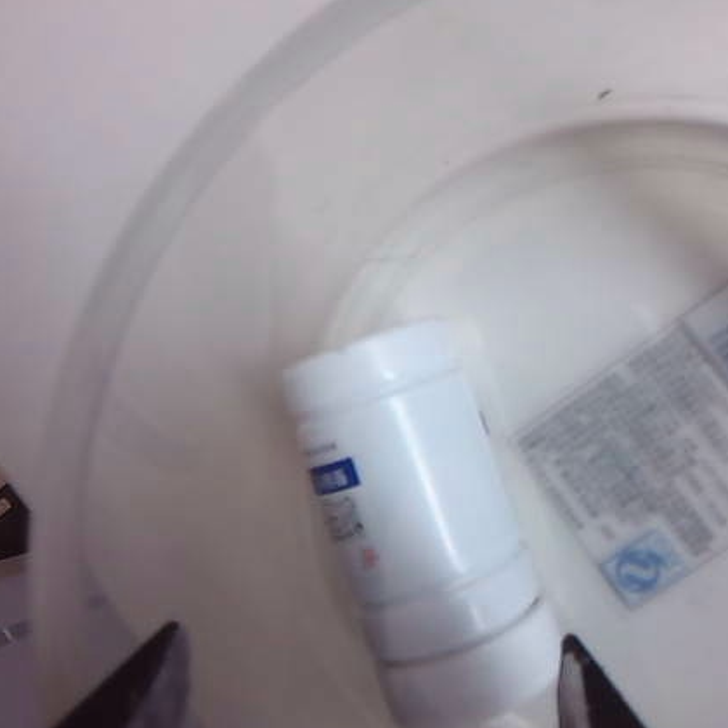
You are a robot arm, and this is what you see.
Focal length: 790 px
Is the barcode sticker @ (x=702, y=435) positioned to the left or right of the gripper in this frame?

right

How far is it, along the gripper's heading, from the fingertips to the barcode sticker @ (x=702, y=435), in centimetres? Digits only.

6

